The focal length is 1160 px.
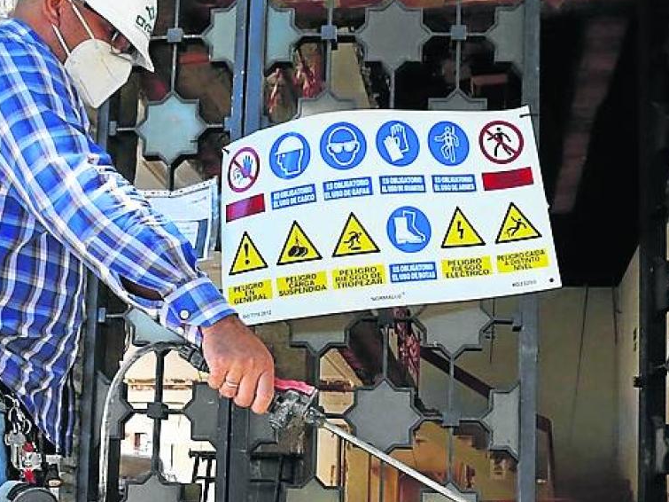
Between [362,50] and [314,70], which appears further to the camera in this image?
[314,70]

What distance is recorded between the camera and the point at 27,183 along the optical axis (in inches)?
81.2

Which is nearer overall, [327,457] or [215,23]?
[215,23]

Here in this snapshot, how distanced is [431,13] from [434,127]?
1.95m

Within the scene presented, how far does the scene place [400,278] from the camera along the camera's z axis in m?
3.03

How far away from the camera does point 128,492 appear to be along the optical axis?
3147mm

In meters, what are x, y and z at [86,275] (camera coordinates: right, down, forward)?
(-0.63, 0.06, 2.96)

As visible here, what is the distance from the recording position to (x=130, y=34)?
2.44 m

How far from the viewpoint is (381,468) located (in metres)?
3.51

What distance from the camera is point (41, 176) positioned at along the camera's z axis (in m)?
2.05

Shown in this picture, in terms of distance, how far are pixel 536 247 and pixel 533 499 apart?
64 cm

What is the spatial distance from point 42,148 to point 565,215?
810cm

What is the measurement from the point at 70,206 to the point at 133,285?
0.61ft

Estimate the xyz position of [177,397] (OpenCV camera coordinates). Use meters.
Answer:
(-1.04, 0.98, 7.73)

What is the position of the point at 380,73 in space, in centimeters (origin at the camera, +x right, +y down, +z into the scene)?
(20, -78, 514)

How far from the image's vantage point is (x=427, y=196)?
3067 millimetres

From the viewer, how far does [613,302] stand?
13.6m

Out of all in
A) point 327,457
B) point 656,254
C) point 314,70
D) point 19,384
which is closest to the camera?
point 19,384

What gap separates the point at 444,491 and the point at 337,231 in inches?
29.7

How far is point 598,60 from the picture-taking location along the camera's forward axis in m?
5.96

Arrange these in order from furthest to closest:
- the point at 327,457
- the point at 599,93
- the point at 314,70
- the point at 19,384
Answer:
the point at 327,457
the point at 599,93
the point at 314,70
the point at 19,384

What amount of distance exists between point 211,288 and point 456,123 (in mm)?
1227

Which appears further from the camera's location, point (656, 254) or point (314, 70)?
point (314, 70)
